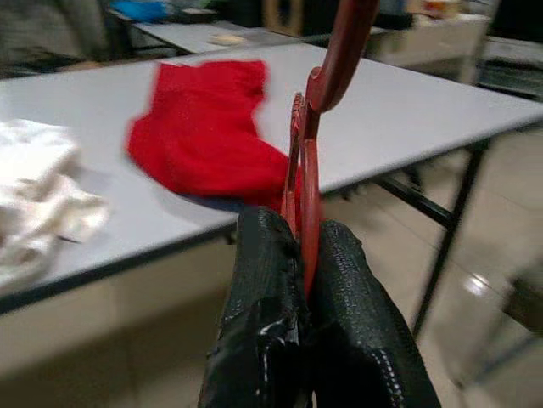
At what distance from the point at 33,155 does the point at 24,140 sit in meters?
0.042

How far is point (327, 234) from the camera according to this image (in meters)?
0.077

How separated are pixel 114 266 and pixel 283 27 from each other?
3.437ft

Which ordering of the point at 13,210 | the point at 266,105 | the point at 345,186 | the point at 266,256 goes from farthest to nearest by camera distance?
the point at 266,105 → the point at 345,186 → the point at 13,210 → the point at 266,256

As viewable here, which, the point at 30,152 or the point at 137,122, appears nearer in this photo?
the point at 30,152

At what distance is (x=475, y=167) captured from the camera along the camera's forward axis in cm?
60.4

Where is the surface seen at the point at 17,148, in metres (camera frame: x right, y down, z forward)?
(-0.242, -0.052, 0.330)

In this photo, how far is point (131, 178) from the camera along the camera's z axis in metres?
0.359

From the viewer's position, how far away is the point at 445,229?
710mm

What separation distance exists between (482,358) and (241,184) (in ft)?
2.568

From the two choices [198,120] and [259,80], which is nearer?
[198,120]

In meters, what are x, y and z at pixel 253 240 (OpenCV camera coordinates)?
(-0.004, 0.008, 0.072)

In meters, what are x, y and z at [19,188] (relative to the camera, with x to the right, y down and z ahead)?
(-0.199, -0.012, 0.274)

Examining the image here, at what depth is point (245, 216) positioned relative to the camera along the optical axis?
0.277 feet

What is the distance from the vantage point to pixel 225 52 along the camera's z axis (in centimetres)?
88.9

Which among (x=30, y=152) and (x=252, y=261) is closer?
(x=252, y=261)

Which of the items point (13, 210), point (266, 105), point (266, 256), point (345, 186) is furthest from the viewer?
point (266, 105)

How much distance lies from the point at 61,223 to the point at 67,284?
6.1cm

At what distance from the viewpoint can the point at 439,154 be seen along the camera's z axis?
41.1 centimetres

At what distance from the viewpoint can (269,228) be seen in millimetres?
75

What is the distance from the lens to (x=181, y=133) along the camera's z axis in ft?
1.197

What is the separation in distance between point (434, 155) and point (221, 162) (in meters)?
0.254

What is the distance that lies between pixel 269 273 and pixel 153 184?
31.0cm
